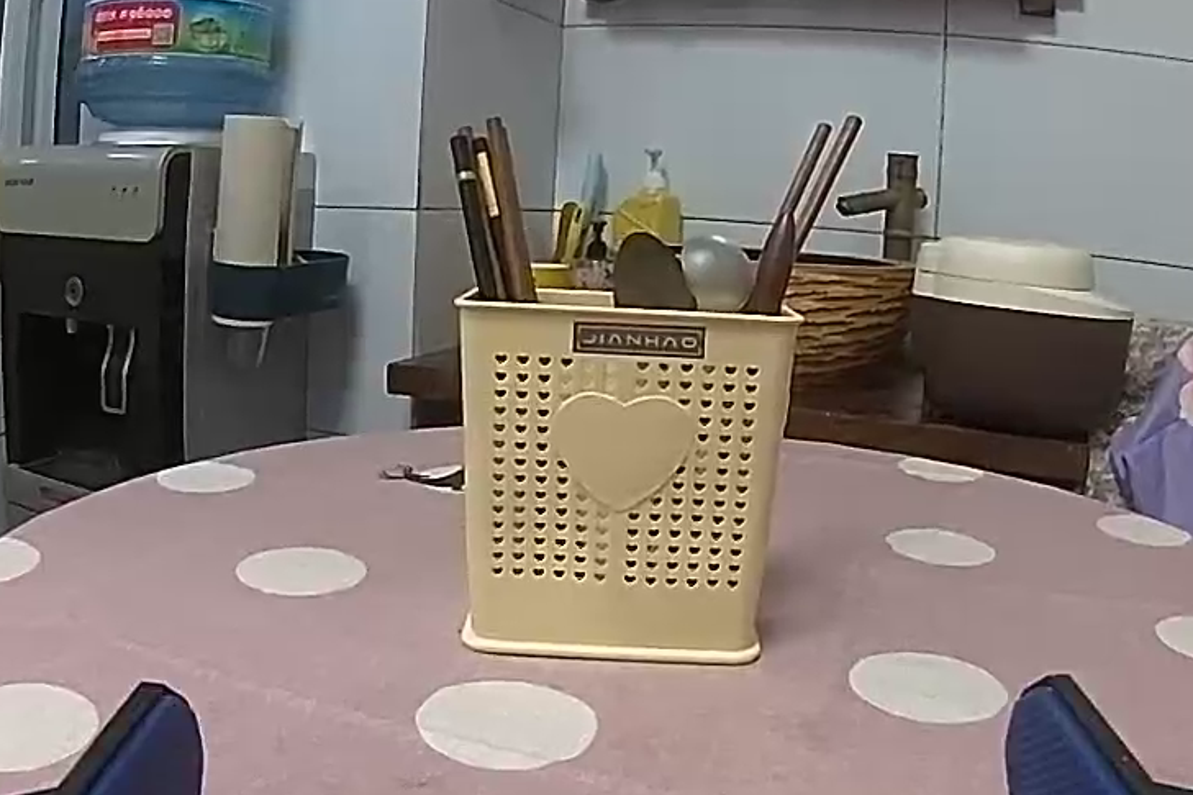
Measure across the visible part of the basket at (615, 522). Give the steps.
Actual size ≈ 13.0 cm
Edge pixels: (466, 470), (773, 482)
Size in pixels = √((773 − 466)² + (482 − 470)²) = 307 px
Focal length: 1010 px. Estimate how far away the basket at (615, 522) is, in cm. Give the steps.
Depth = focal length × actual size / size in pixels = 1010 × 13.0 / 307 = 42.8 cm
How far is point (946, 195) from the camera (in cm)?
137.2
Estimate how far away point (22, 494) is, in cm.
116.5
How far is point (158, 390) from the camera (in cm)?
106.9
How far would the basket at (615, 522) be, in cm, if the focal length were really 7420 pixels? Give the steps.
Depth = focal length × actual size / size in pixels = 7420 × 13.0 / 307 = 314.2 cm
